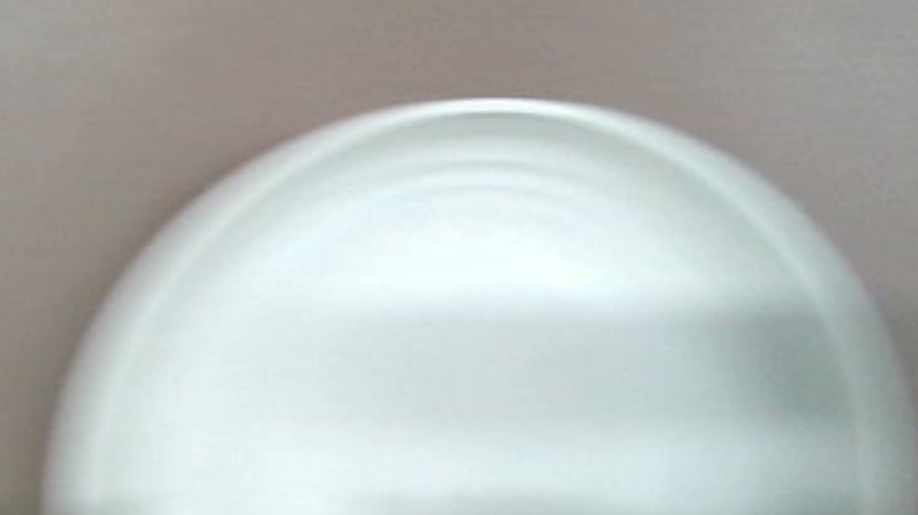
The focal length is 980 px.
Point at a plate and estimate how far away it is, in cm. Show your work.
Pixel: (516, 355)
Endpoints: (82, 347), (917, 506)
Span in the image = sqrt((917 - 82)**2 + (506 - 347)**2) = 850 px
Actual span ~ 22.4 cm
Depth = focal length * actual span / span in the image = 980 * 22.4 / 850 = 25.8 cm
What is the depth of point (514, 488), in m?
0.249
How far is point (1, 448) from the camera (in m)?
0.245
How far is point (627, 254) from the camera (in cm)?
24.2
